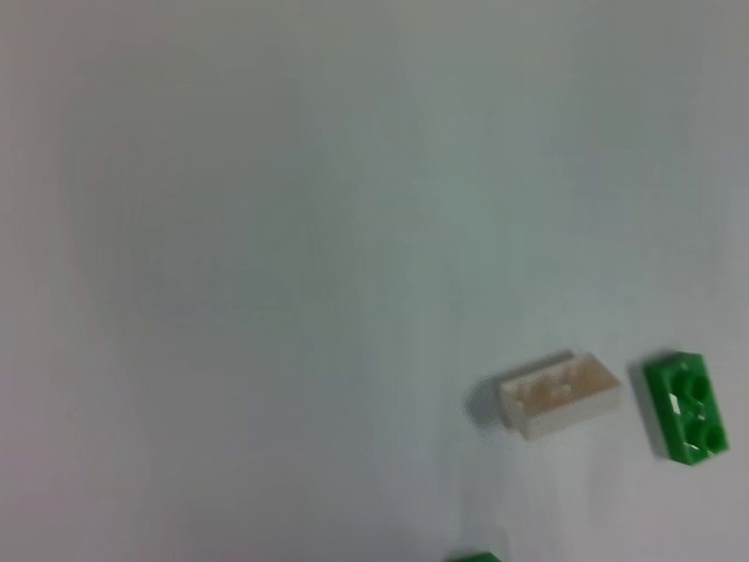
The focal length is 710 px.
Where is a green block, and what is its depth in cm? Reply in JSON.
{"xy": [677, 377], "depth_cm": 22.1}
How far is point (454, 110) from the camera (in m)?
0.213
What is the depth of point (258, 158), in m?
0.197
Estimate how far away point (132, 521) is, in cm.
18.7
